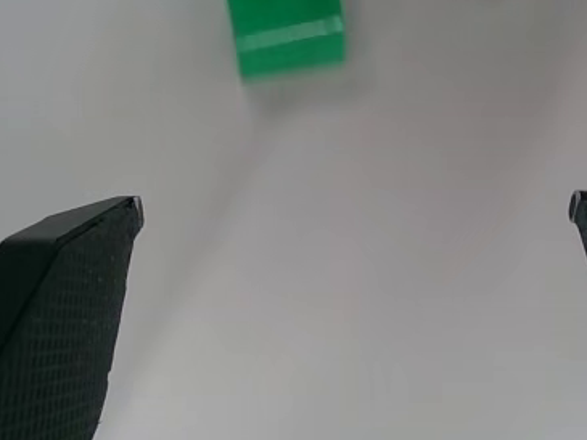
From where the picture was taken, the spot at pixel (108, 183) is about 18.3 cm away.
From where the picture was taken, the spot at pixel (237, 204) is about 18.3 cm away.
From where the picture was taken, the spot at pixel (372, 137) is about 18.7 cm away.
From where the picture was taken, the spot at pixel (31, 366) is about 6.9 cm away.
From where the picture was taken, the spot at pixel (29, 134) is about 18.6 cm away.
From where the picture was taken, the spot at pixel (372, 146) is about 18.6 cm away.
